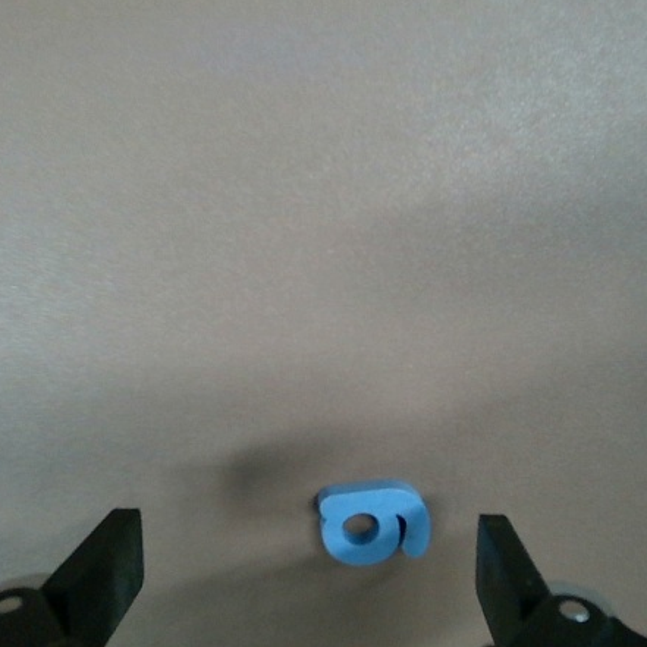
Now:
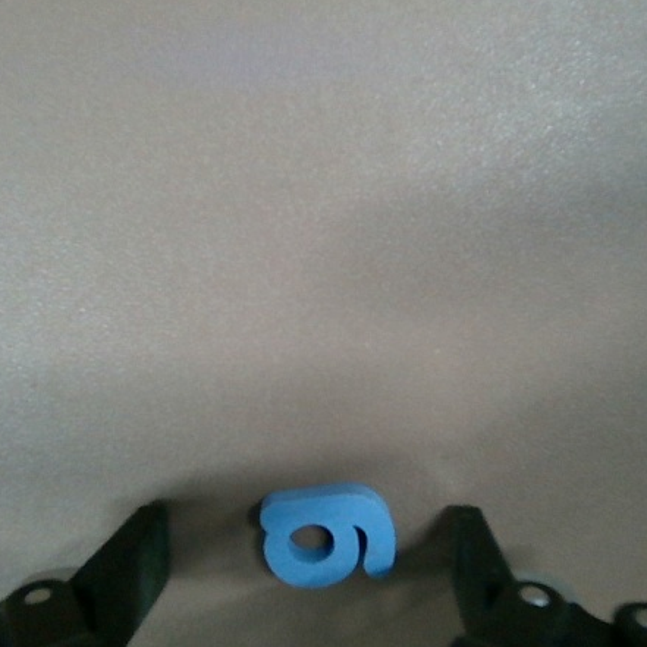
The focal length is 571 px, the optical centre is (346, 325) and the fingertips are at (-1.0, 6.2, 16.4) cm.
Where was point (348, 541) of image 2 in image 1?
[390, 526]
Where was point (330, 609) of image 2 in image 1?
[372, 582]
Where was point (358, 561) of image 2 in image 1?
[399, 543]
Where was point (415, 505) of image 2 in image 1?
[442, 487]
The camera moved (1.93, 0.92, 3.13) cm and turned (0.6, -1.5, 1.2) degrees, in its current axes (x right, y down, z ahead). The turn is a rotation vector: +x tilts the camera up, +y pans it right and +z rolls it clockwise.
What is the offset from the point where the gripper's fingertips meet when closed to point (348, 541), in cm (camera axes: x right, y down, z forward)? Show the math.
Same point in image 1: (390, 526)
Lens distortion: small
Corrected for the turn = (390, 526) rotated by (-0.6, 1.5, -1.2) degrees = (410, 532)
Shift in x = 410 - 348 = 62 px
Pixels from centre = 410 - 346 = 64 px
Depth = (focal length × move right - pixels from centre × move ahead) / shift = (571 × 1.93 - 64 × 3.13) / 62 = (1102.03 - 200.32) / 62 = 901.71 / 62 = 14.5 cm
Right of the camera = (x - centre x) × depth / focal length = (348 - 346) × 14.5 / 571 = 0.1 cm
Down from the camera = (y - centre y) × depth / focal length = (541 - 325) × 14.5 / 571 = 5.5 cm
From the fingertips = (right, down, depth) - fingertips = (0.1, 5.5, 14.5) - (-1.0, 6.2, 16.4) = (1.1, -0.7, -1.9) cm
Between the fingers? yes
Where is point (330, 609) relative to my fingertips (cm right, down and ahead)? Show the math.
Same point in image 1: (372, 582)
Lens distortion: small
Corrected for the turn = (372, 582) rotated by (-0.6, 1.5, -1.2) degrees = (393, 589)
Shift in x = 393 - 330 = 63 px
Pixels from centre = 393 - 346 = 47 px
Depth = (focal length × move right - pixels from centre × move ahead) / shift = (571 × 1.93 - 47 × 3.13) / 63 = (1102.03 - 147.11) / 63 = 954.92 / 63 = 15.2 cm
Right of the camera = (x - centre x) × depth / focal length = (330 - 346) × 15.2 / 571 = -0.4 cm
Down from the camera = (y - centre y) × depth / focal length = (609 - 325) × 15.2 / 571 = 7.6 cm
From the fingertips = (right, down, depth) - fingertips = (-0.4, 7.6, 15.2) - (-1.0, 6.2, 16.4) = (0.6, 1.4, -1.2) cm
Between the fingers? maybe
